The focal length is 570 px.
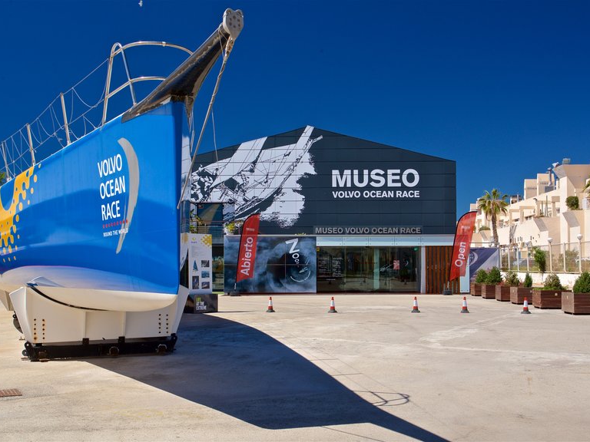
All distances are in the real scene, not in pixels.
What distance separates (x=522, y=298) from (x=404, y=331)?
395 inches

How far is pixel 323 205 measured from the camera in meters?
36.0

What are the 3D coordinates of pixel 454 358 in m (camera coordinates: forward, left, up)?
(9.88, -2.78, -2.40)

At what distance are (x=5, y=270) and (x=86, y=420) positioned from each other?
7308 millimetres

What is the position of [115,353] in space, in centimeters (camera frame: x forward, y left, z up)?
(984, 310, -229)

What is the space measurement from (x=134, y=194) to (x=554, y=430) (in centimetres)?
571

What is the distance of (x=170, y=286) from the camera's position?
707cm

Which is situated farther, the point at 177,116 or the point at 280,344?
the point at 280,344

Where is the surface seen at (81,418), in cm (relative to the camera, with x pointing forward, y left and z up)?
(632, 237, -220)

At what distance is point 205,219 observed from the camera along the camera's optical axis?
35875 mm

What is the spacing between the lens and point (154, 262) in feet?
23.8

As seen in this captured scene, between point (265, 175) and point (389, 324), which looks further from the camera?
point (265, 175)

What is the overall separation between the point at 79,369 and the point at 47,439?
146 inches

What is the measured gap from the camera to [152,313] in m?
10.1

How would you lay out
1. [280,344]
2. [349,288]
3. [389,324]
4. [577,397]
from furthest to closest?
[349,288] > [389,324] > [280,344] > [577,397]

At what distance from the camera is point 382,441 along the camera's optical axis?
5.43m

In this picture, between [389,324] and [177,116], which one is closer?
[177,116]

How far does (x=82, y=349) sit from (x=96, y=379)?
1447mm

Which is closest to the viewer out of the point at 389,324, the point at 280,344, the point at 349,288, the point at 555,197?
the point at 280,344

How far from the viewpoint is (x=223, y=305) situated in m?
22.8

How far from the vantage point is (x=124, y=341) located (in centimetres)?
993

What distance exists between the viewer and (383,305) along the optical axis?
22.6 metres

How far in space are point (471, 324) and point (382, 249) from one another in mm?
17941
